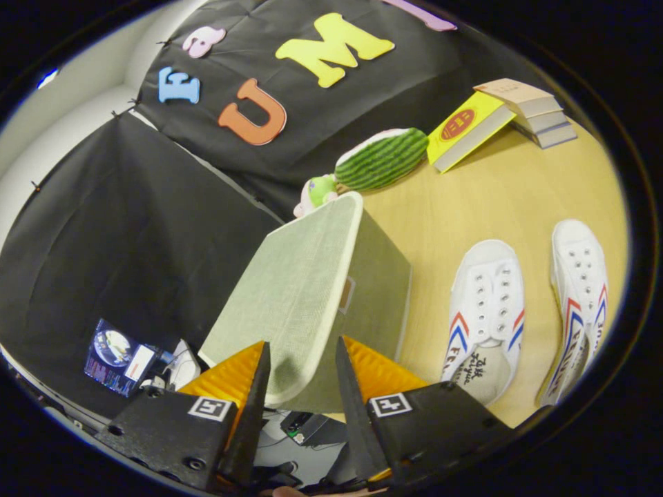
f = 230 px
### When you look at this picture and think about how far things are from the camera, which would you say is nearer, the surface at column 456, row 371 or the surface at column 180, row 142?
The surface at column 456, row 371

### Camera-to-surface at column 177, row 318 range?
Roughly 92.5 centimetres

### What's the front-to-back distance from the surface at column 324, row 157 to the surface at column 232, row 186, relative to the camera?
Roughly 24.7 centimetres

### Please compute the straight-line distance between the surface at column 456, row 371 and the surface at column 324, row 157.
Roughly 94.6 centimetres

